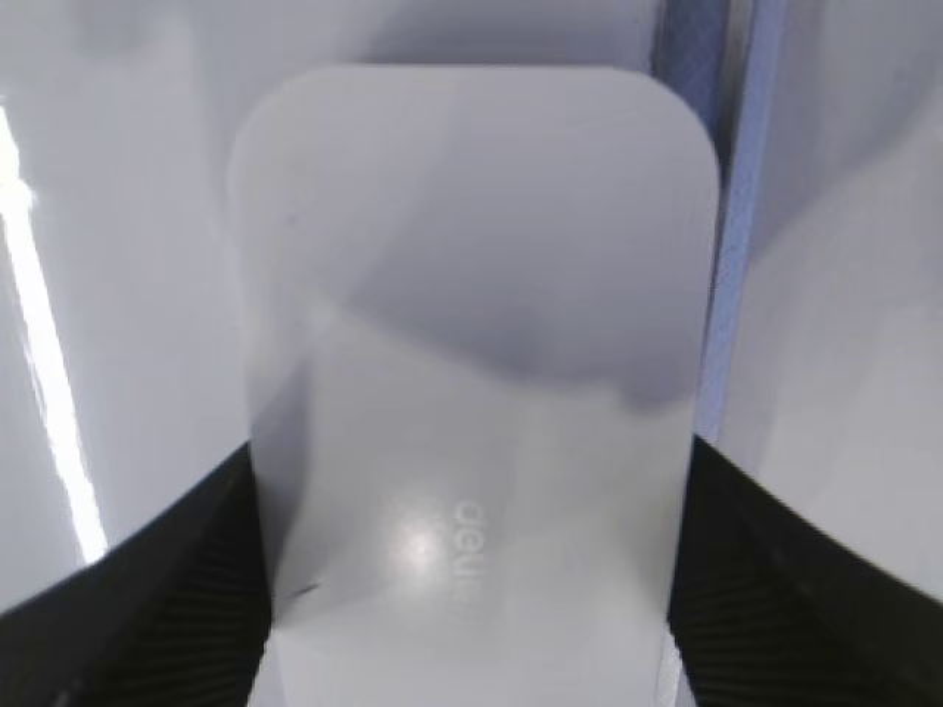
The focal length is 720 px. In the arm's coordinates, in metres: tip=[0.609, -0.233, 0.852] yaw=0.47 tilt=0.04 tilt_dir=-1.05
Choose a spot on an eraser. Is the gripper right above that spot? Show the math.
Eraser: pixel (472, 295)
Going straight down, the gripper lands at: (467, 478)
Error right in the image: about 0.000 m
Error up in the image: about 0.040 m
Image right, in the arm's axes = (cos(yaw), sin(yaw)) = (cos(0.47), sin(0.47)) = (0.892, 0.453)
Image up, in the arm's axes = (-sin(yaw), cos(yaw)) = (-0.453, 0.892)
Move = error right * image right + error up * image up = 0.000 * (0.892, 0.453) + 0.040 * (-0.453, 0.892) = (-0.018, 0.036) m
Target = tip + move = (0.609, -0.233) + (-0.018, 0.036) = (0.591, -0.197) m
Distance to move = sqrt((-0.018)^2 + 0.036^2) = 0.040 m
Lined up (within 0.02 m)? 0.040 >= 0.02, so no
